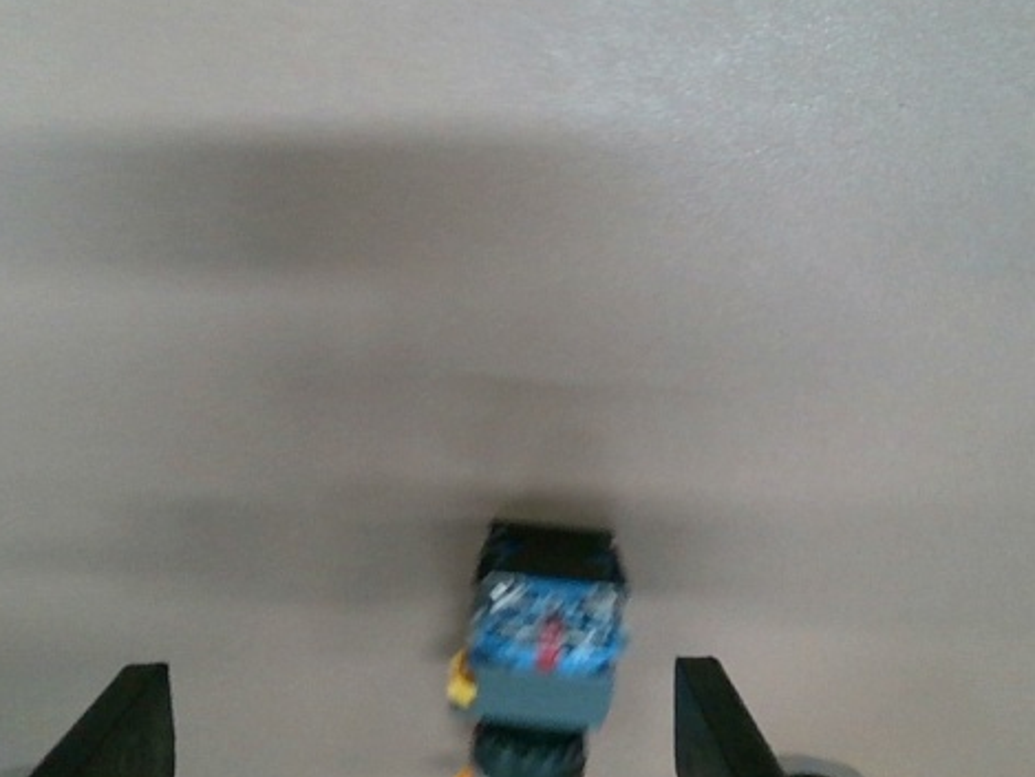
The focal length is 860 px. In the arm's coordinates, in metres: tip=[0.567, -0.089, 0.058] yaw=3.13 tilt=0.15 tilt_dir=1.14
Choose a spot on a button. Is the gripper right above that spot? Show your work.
Button: pixel (537, 683)
Going straight down, the gripper lands at: (448, 544)
Error right in the image ≈ 0.022 m
Error up in the image ≈ -0.018 m
Image right, in the arm's axes = (cos(yaw), sin(yaw)) = (cos(3.13), sin(3.13)) = (-1.000, 0.012)
Image up, in the arm's axes = (-sin(yaw), cos(yaw)) = (-0.012, -1.000)
Move = error right × image right + error up × image up = 0.022 × (-1.000, 0.012) + (-0.018) × (-0.012, -1.000) = (-0.022, 0.018) m
Target = tip + move = (0.567, -0.089) + (-0.022, 0.018) = (0.545, -0.071) m
Length of the move = √((-0.022)² + 0.018²) = 0.028 m
Lined up (within 0.02 m)? 0.028 ≥ 0.02, so no
